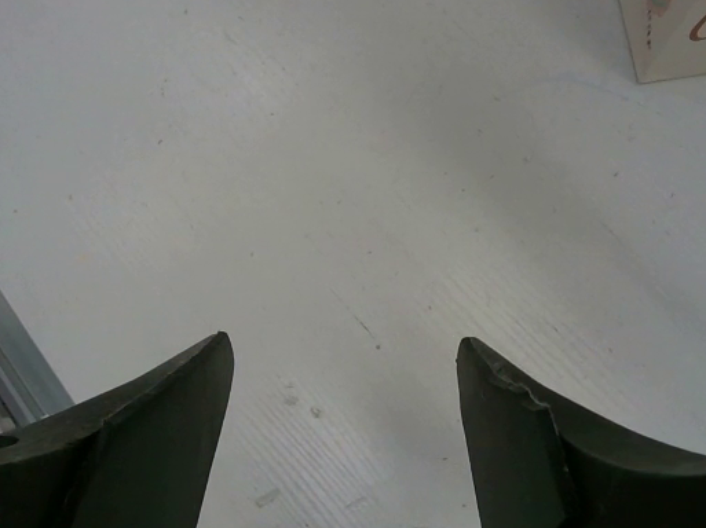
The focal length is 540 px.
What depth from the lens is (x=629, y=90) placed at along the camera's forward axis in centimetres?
29.8

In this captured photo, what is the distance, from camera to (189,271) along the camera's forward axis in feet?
1.032

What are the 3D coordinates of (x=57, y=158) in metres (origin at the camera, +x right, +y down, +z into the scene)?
(-0.187, -0.066, 0.346)

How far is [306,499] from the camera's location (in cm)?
27.6

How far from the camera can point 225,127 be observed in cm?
33.2

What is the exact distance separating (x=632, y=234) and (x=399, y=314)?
13.0cm

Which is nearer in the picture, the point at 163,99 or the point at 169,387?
the point at 169,387

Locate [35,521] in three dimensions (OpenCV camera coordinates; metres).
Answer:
(-0.037, 0.030, 0.062)

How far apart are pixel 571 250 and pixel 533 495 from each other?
0.224 m

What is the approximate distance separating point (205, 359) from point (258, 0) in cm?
29.4

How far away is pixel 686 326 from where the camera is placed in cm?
26.6

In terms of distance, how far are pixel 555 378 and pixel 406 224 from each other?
0.371 ft

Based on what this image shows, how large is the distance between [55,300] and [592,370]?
0.307 metres

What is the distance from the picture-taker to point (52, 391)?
314 mm

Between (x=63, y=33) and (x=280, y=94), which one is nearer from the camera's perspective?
(x=280, y=94)

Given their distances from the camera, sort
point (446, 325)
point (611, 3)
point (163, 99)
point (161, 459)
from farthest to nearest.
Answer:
point (163, 99) → point (611, 3) → point (446, 325) → point (161, 459)

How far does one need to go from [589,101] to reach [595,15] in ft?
0.176

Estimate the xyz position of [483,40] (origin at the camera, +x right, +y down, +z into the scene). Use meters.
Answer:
(0.077, -0.130, 0.318)

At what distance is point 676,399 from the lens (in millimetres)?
259

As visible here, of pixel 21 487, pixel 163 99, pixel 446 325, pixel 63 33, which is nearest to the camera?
pixel 21 487

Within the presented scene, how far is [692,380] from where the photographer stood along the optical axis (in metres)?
0.260

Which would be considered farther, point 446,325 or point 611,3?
point 611,3

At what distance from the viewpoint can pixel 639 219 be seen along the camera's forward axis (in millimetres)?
281
